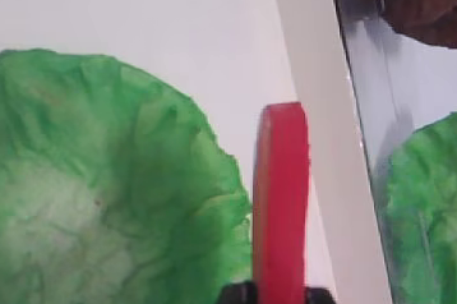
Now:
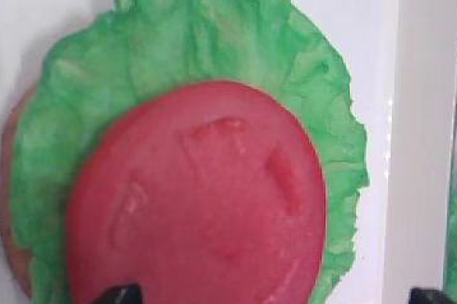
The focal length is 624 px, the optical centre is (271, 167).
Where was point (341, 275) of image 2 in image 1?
hidden
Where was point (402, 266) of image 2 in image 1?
[345, 262]
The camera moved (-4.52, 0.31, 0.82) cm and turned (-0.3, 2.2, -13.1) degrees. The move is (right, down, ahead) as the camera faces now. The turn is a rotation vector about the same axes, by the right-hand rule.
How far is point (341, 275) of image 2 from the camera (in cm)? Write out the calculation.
Match in image 1: hidden, so can't triangulate
Depth ≈ 21.1 cm
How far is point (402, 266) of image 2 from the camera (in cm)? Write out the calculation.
Match in image 1: (345, 262)
Lens distortion: small
Without the rotation = (345, 262) rotated by (0.3, -2.2, 13.1) degrees = (298, 270)
Disparity in x = 298 - 402 = -104 px
Pixels from centre = 298 - 271 = 27 px
Depth = (focal length × move right - pixels from centre × move ahead) / disparity = (624 × (-4.52) - 27 × 0.82) / (-104) = (-2820.48 - 22.14) / (-104) = -2842.62 / (-104) = 27.3 cm
